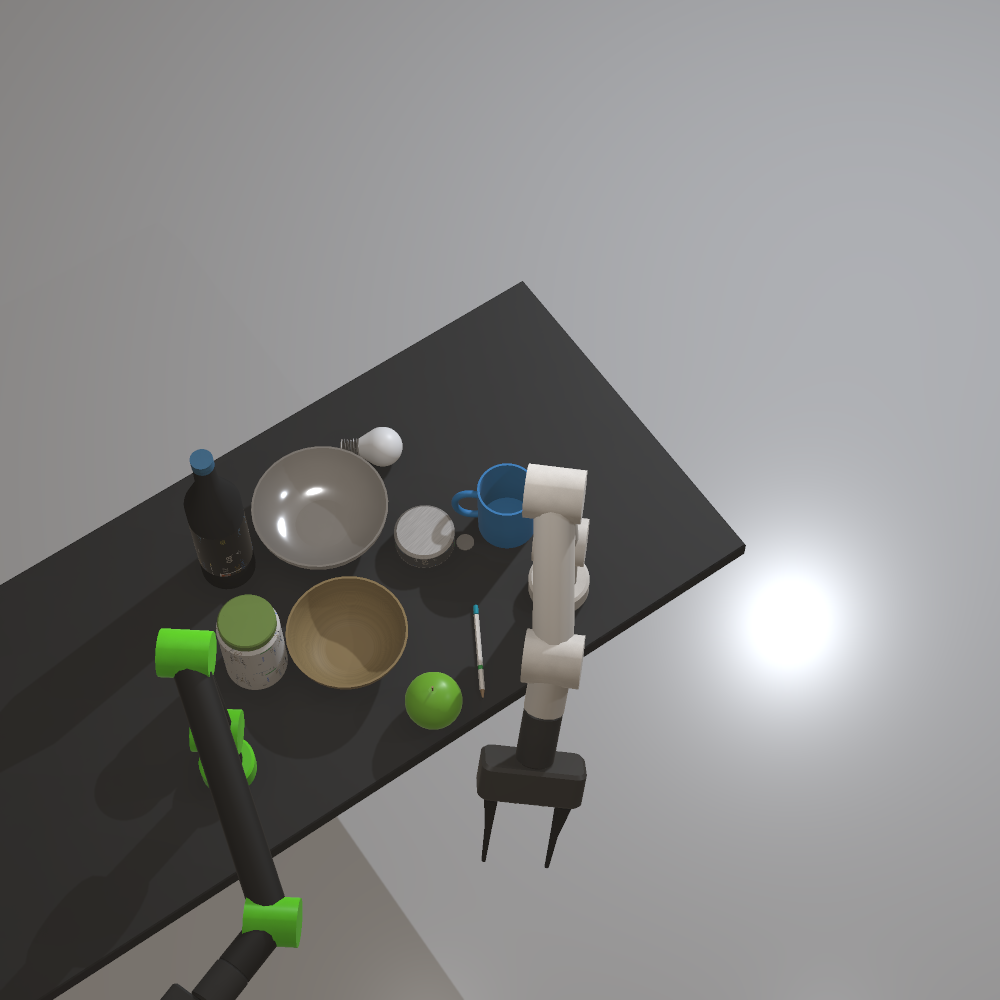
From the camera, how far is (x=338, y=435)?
3.120m

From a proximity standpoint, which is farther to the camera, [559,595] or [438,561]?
[438,561]

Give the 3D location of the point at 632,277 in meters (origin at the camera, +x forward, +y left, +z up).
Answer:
(4.110, -0.253, 0.425)

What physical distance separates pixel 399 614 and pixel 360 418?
0.347 metres

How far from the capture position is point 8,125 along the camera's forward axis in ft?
14.086

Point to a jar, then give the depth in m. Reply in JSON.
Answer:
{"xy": [251, 642], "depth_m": 2.814}

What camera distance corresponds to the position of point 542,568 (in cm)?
254.7

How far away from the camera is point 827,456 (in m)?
3.920

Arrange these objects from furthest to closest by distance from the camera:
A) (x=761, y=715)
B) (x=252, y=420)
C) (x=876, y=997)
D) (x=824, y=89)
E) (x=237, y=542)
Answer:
(x=824, y=89)
(x=252, y=420)
(x=761, y=715)
(x=876, y=997)
(x=237, y=542)

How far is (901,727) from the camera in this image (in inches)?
144.37

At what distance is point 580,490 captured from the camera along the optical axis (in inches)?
99.47

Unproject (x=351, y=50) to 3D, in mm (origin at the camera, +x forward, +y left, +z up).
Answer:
(4379, 302, 914)

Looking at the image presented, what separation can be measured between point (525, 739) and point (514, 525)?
0.448 m

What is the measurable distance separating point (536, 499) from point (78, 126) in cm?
210.5

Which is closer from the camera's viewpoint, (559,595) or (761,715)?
(559,595)

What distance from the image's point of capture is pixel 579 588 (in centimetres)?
296.2

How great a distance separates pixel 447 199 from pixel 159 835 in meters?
1.745

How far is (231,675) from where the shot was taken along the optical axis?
2914mm

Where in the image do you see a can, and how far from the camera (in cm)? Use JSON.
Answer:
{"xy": [424, 536], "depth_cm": 300.1}
